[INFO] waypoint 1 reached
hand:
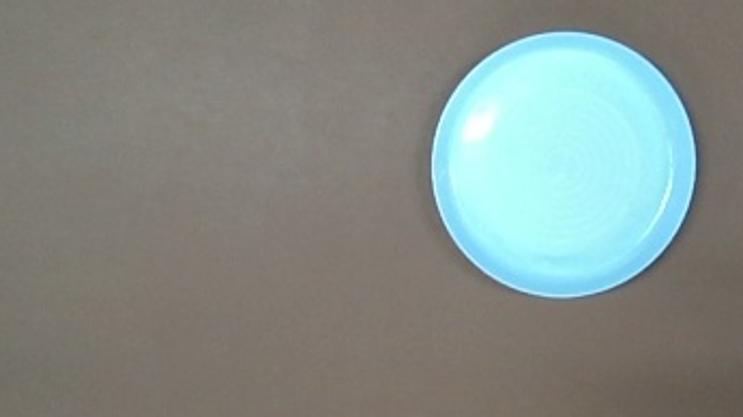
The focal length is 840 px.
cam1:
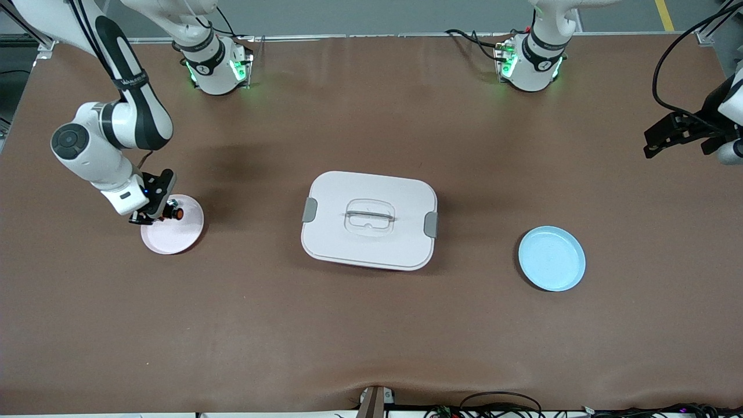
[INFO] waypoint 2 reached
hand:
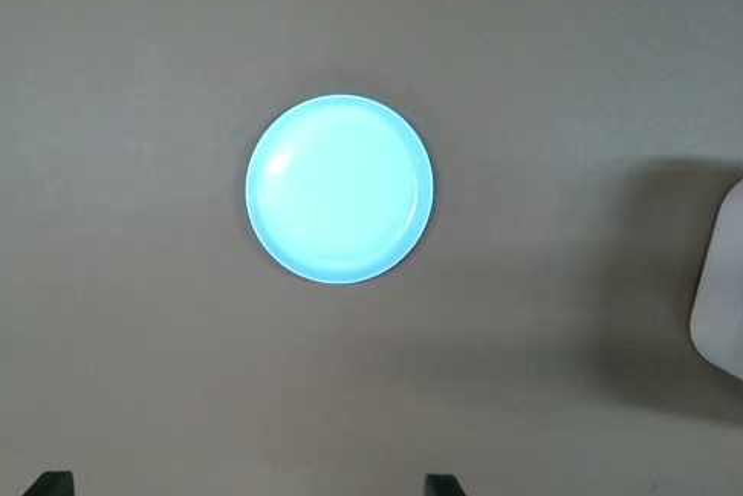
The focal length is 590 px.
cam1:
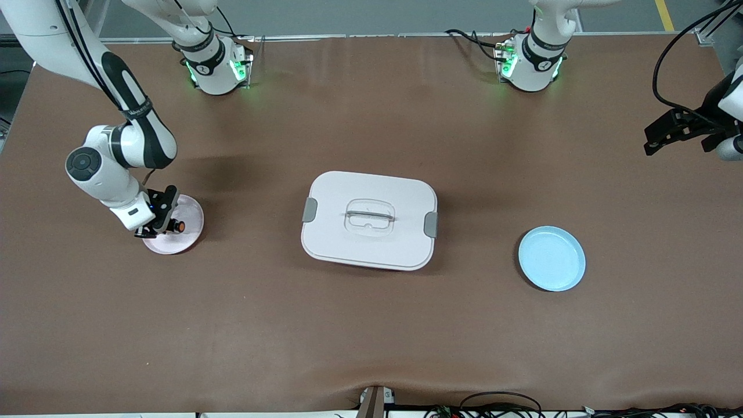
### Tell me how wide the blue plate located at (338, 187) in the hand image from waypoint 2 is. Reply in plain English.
Measured across, the blue plate located at (338, 187) in the hand image from waypoint 2 comes to 19 cm.

